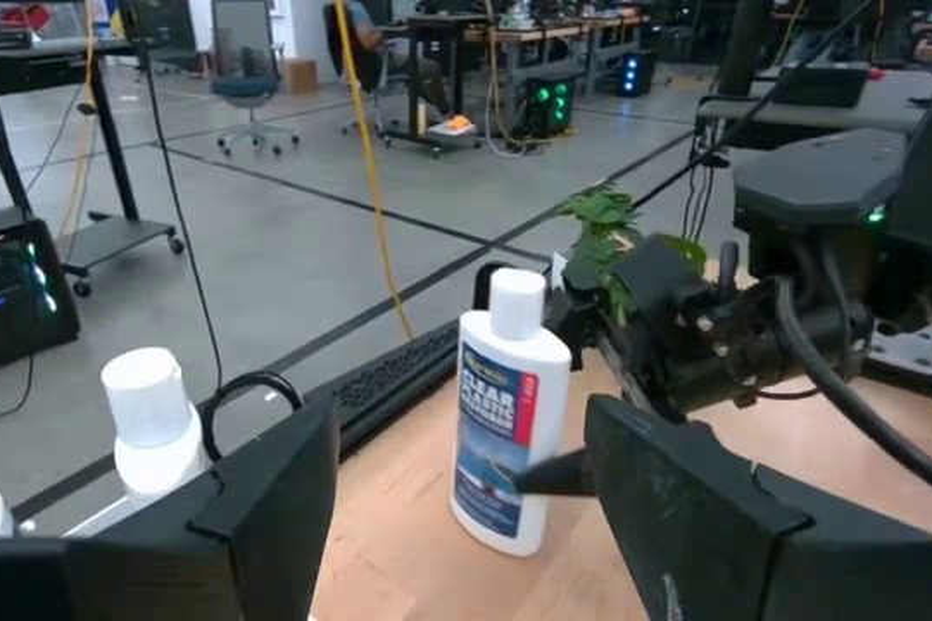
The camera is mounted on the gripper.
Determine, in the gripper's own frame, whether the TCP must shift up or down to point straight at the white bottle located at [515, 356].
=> Down
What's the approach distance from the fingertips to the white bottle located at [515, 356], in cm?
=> Approx. 15.6 cm
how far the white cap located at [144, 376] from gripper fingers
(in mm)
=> Approx. 140 mm
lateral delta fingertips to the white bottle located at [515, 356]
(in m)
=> Right 0.043 m
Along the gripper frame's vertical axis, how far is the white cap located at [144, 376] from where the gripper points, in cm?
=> Down 3.4 cm
